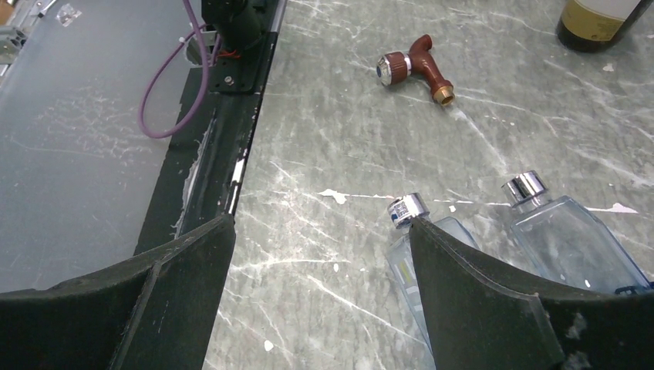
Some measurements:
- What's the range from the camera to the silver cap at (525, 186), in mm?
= 296
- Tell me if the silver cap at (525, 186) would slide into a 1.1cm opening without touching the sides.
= Nope.
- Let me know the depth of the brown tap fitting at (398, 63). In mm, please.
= 411
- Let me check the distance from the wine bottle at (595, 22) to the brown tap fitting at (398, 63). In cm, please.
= 21.8
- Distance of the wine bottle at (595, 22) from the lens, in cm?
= 36.7
